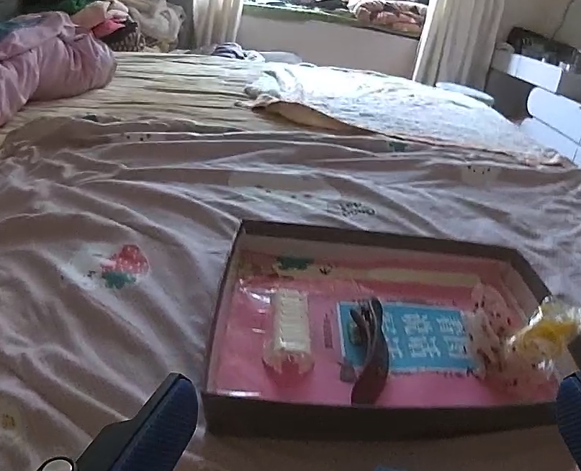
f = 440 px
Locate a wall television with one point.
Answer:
I don't see a wall television.
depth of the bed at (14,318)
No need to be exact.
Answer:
32 centimetres.
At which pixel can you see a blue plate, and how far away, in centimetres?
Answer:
I can't answer that: there isn't a blue plate in the photo.
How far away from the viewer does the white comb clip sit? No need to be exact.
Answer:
Looks like 31 centimetres.
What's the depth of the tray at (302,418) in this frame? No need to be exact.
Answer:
The depth is 25 centimetres.
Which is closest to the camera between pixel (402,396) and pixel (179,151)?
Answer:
Looks like pixel (402,396).
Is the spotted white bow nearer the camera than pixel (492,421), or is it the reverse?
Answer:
Pixel (492,421) is the nearer one.
